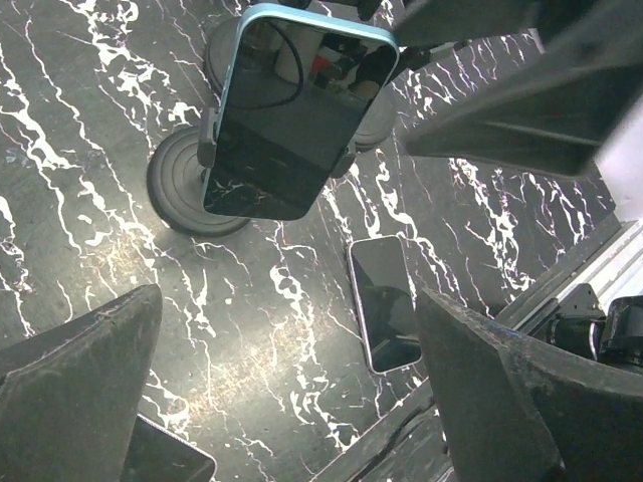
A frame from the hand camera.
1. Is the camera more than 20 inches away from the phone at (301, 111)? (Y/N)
N
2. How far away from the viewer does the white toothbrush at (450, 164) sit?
I can't spot any white toothbrush.
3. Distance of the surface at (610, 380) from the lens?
Approximately 2.9 inches
